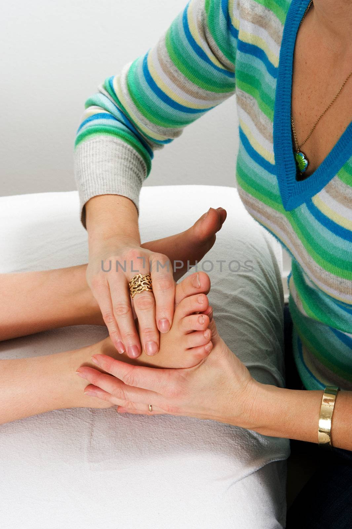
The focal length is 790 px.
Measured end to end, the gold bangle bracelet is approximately 6 cm.
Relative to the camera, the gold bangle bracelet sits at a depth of 80 cm.
